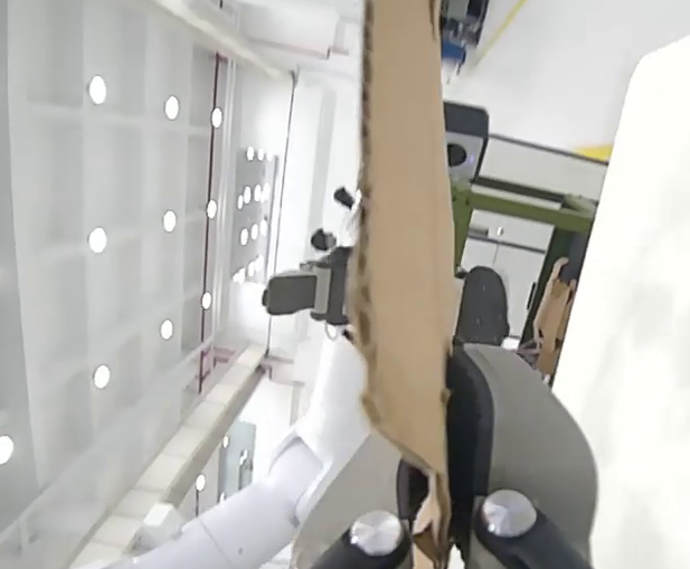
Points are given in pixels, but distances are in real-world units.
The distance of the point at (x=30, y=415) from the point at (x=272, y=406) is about 2.5 m.
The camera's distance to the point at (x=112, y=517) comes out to 6.0 m.
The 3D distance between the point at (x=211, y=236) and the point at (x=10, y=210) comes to 2.9 m.
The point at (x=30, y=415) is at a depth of 5.4 m.
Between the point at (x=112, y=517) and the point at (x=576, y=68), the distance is 6.2 m.
